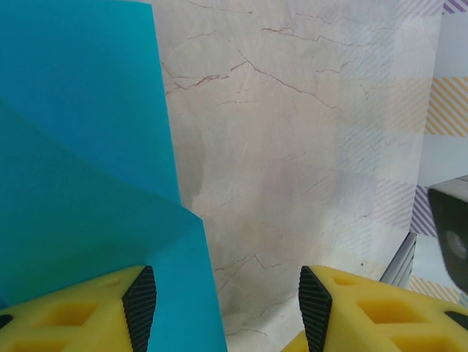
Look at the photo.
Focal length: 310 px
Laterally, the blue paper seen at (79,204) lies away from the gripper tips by 3.6 cm left.
